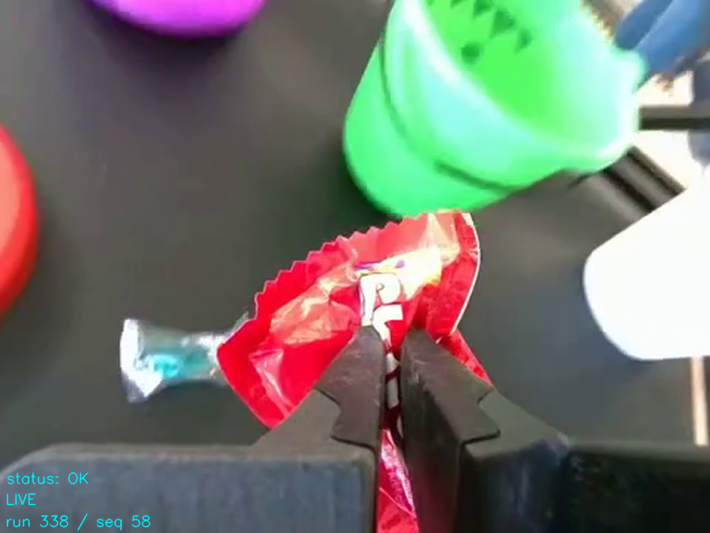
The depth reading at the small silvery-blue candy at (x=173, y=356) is 0.238m.
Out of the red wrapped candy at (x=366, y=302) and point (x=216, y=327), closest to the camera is the red wrapped candy at (x=366, y=302).
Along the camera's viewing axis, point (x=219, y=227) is 0.284m out.
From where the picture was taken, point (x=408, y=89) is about 0.249m away.
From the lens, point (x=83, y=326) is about 0.228m away.
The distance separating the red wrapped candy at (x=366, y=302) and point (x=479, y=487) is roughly 0.059m.
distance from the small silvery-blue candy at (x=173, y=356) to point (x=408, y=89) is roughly 0.181m
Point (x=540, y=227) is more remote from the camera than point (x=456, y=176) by 0.172m.
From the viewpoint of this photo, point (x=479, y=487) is 0.057m away.
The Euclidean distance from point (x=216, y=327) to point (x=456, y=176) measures 0.155m.
